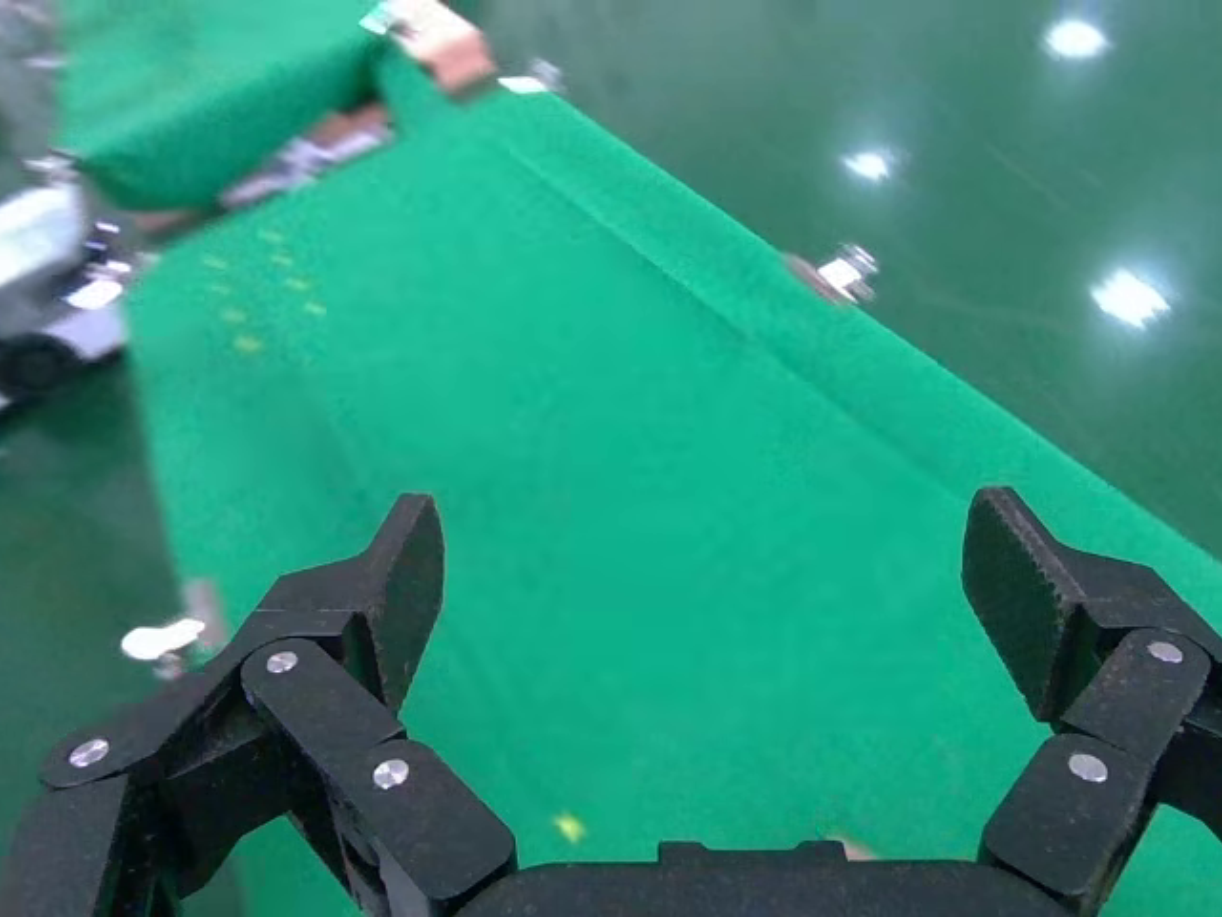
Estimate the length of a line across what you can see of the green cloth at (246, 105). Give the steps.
True size ≈ 45.1 cm
Edge pixels: (60, 105), (356, 105)
Size in pixels = 356 − 60 = 296 px
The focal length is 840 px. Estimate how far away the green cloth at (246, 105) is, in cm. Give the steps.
Depth = focal length × true size / size in pixels = 840 × 45.1 / 296 = 128.0 cm
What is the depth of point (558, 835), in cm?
45.6
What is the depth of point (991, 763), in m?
0.422
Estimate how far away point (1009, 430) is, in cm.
53.8
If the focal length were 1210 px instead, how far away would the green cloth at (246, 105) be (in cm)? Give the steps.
Depth = focal length × true size / size in pixels = 1210 × 45.1 / 296 = 184.4 cm
